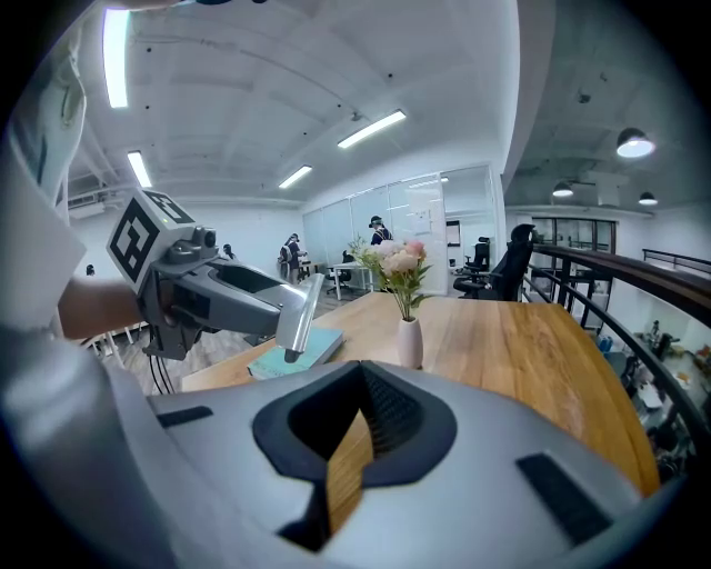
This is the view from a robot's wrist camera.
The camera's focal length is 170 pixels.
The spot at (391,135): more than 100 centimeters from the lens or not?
yes
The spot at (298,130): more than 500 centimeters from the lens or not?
no
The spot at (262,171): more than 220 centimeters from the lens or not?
yes
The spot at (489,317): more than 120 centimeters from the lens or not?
no
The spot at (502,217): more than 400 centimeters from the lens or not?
no
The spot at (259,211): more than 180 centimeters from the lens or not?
yes
